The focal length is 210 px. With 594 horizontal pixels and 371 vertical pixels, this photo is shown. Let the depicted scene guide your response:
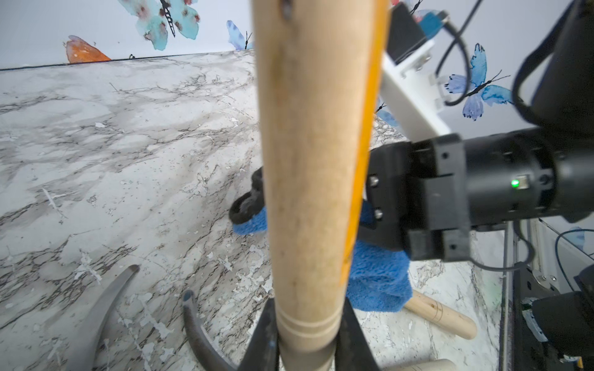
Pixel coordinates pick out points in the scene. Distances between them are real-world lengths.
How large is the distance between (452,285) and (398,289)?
22.8cm

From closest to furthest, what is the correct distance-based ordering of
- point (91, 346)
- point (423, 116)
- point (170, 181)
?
1. point (423, 116)
2. point (91, 346)
3. point (170, 181)

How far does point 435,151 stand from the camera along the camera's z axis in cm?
10.4

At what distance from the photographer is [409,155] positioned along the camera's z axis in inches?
4.86

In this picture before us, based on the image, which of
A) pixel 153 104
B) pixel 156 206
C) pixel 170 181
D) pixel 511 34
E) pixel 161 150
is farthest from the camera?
pixel 511 34

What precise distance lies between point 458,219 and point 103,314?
0.267 meters

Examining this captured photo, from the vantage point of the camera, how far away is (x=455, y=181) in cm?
10.2

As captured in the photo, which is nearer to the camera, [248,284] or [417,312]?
[248,284]

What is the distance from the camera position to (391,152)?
0.124 m

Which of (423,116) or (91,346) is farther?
(91,346)

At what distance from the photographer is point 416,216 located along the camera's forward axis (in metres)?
0.116

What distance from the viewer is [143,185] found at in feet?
0.823

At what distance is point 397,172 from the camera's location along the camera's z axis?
0.124 metres

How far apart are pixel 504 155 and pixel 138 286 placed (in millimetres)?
294

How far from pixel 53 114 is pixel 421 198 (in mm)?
425

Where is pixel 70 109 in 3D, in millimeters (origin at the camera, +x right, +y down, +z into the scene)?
(-311, -101, 282)

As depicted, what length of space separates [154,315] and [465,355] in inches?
13.54

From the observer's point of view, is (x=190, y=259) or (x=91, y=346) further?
(x=190, y=259)

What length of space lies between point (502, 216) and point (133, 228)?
1.008 feet

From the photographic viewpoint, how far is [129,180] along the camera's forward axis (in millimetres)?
249

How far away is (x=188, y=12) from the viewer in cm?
43.3

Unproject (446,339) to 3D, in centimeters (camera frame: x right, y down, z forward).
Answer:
(17.8, 17.1, 25.4)

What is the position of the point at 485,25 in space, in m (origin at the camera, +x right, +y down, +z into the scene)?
(0.371, -0.307, 0.417)
